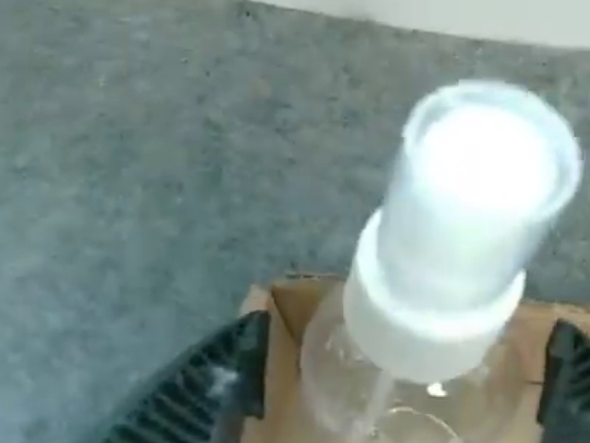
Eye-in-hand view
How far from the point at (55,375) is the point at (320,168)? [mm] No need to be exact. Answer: 118 mm
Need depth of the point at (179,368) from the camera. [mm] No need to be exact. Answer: 106 mm
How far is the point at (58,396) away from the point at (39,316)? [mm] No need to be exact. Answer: 31 mm
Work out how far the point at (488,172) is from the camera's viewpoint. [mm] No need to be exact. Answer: 67 mm
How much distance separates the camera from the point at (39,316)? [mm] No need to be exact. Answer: 234 mm
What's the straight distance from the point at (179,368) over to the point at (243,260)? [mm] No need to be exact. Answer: 130 mm
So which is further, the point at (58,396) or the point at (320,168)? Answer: the point at (320,168)
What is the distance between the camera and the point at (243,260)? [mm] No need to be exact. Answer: 236 mm
